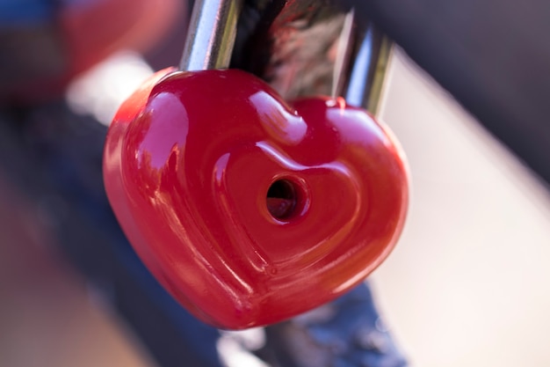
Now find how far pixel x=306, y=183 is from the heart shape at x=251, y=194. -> 8 mm
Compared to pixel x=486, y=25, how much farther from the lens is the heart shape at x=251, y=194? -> 20 mm
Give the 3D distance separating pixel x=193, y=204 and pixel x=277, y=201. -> 14 mm
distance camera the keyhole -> 130 mm
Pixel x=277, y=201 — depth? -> 130 mm
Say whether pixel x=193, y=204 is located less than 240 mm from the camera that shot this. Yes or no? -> yes
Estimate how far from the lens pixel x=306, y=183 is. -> 127 mm
